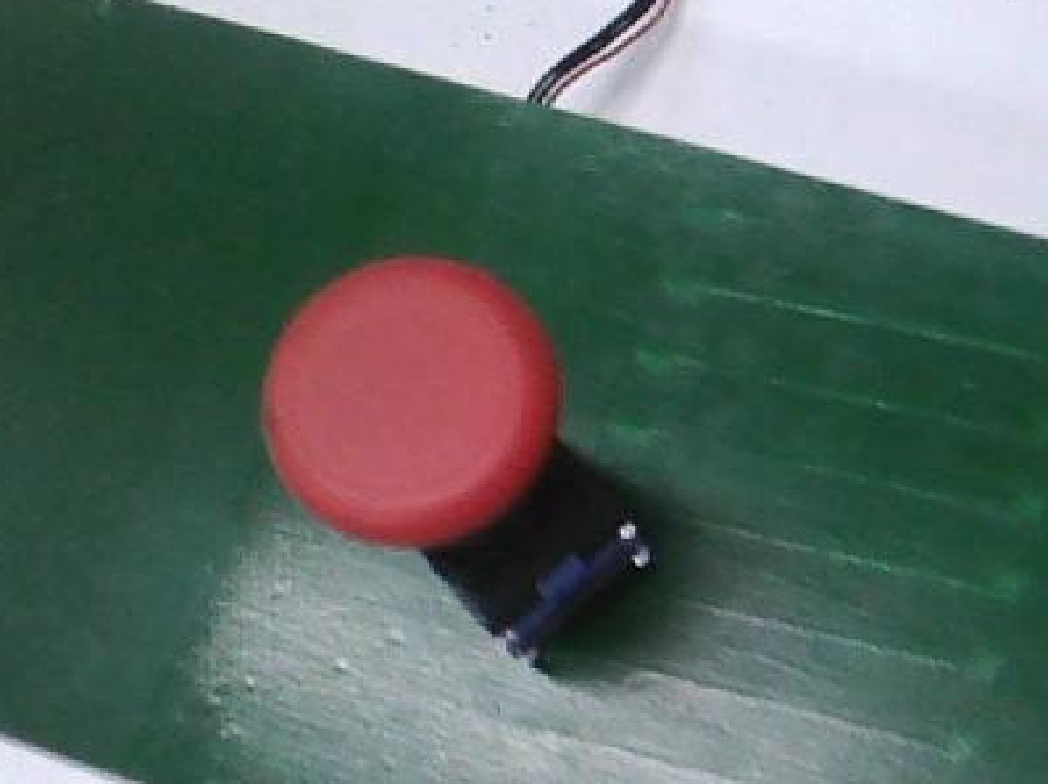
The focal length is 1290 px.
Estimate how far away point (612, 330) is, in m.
0.243
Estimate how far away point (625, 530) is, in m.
0.211
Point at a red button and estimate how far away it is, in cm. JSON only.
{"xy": [414, 393], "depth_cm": 16.3}
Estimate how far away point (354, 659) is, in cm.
23.2
